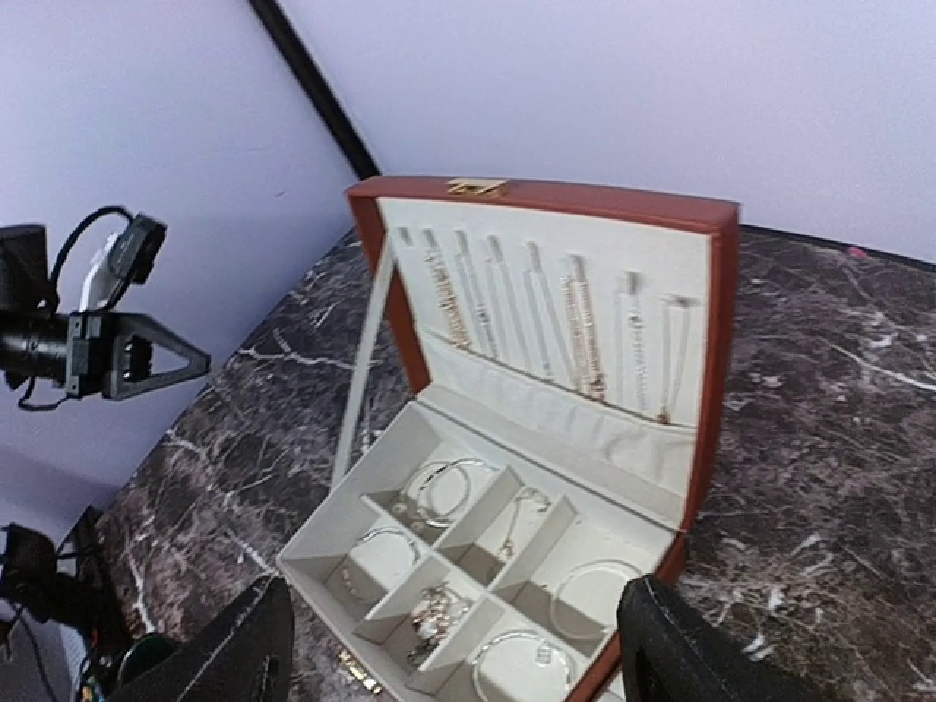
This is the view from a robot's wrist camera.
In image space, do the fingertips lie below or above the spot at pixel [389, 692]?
above
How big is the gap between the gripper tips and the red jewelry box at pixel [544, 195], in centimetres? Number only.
16.7
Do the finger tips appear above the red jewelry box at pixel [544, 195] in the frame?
no
